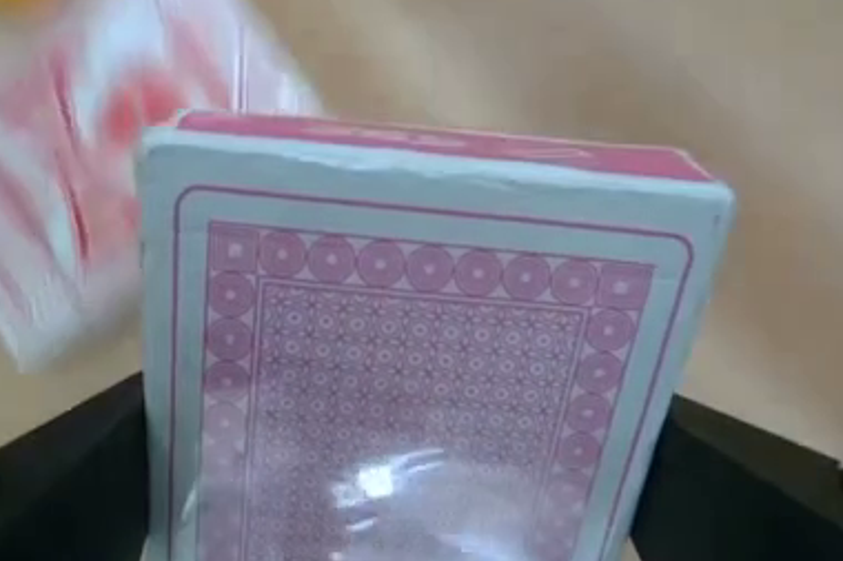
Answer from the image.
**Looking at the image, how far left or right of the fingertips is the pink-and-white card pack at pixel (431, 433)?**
From here, 0.3 centimeters right.

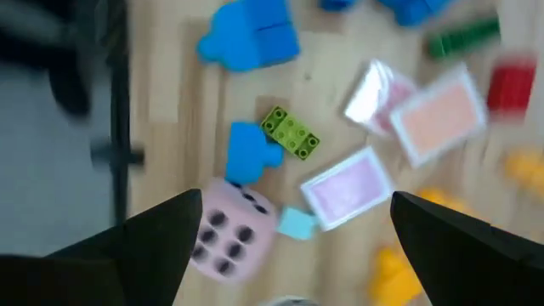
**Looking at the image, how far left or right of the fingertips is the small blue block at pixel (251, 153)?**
From here, 3.3 centimeters left.

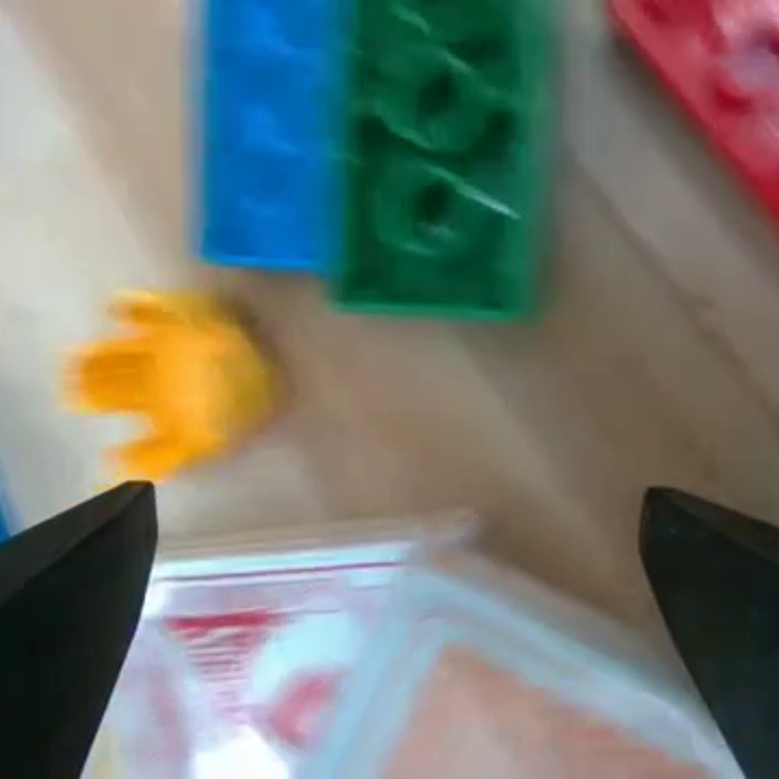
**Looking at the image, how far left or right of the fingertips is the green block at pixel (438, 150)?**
From here, 0.4 centimeters right.

